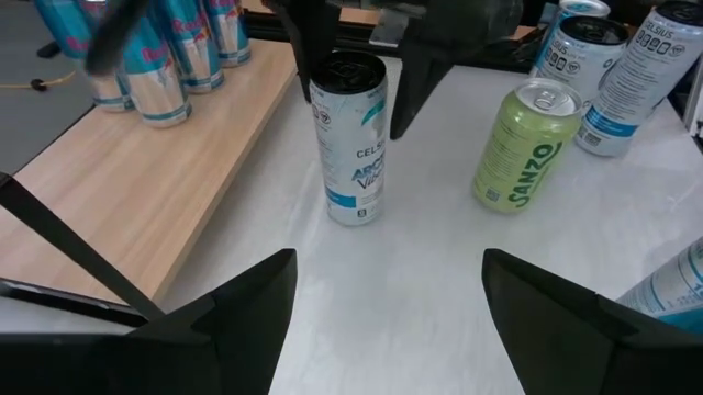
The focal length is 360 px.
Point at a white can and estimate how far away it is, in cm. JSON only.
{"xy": [587, 44], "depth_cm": 28.3}
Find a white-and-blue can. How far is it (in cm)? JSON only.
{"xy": [665, 296], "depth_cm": 23.1}
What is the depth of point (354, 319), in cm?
29.1
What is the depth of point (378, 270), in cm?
32.1
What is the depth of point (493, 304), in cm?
9.7
